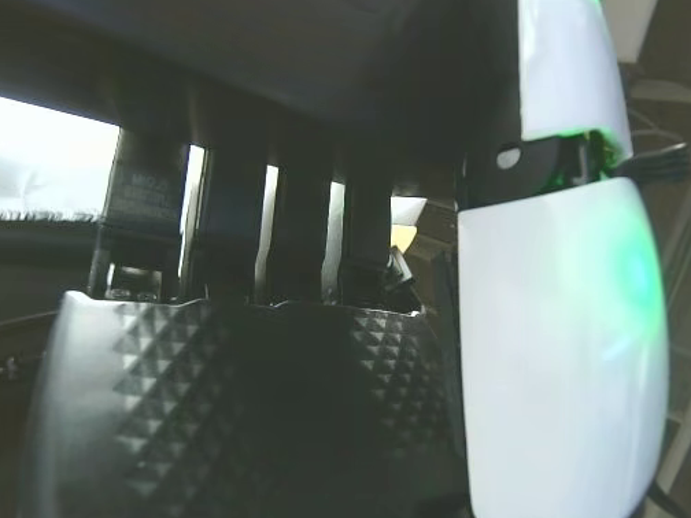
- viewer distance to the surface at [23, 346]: 49 centimetres.
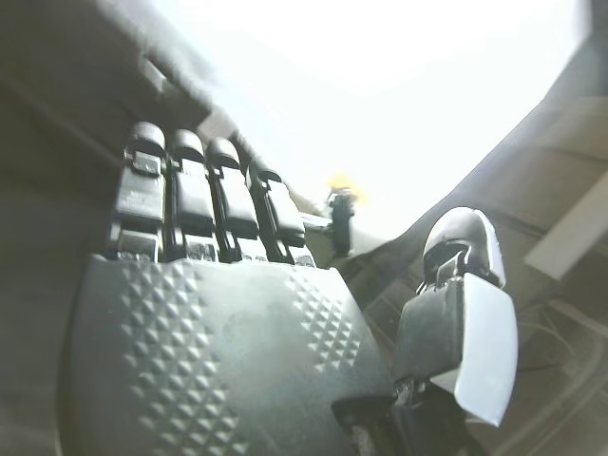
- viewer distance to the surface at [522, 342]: 179 centimetres.
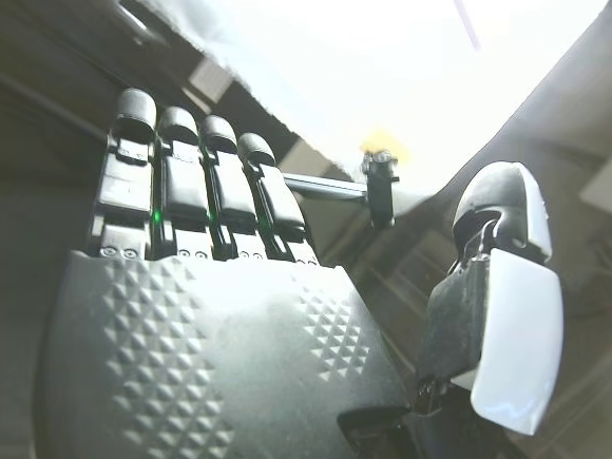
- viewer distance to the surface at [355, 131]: 57 centimetres.
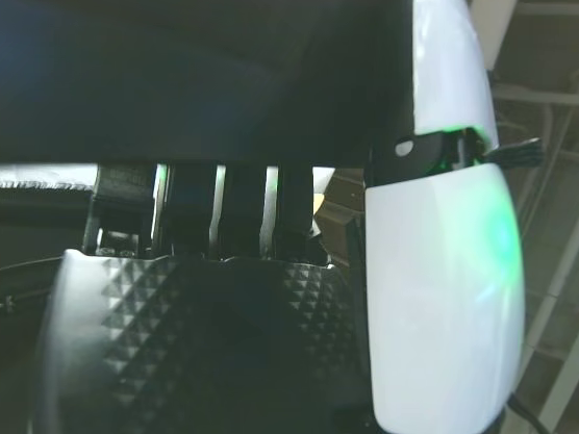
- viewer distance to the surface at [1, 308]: 47 centimetres.
